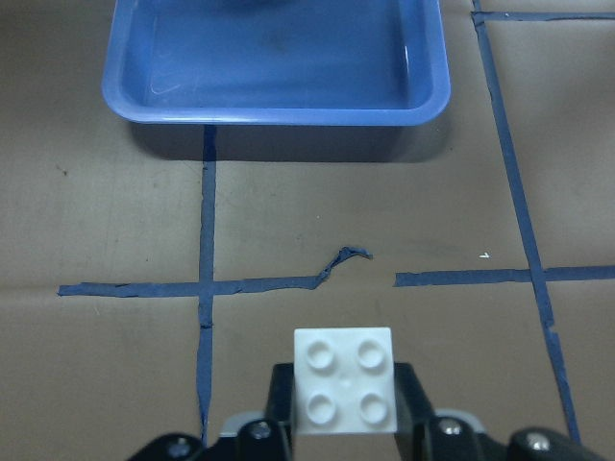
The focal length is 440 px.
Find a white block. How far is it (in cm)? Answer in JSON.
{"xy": [344, 386], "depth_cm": 14.0}
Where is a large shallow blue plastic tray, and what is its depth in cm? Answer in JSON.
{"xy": [190, 61], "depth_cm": 37.9}
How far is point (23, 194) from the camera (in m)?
0.335
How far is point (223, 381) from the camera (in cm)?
29.5
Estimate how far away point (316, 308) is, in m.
0.313
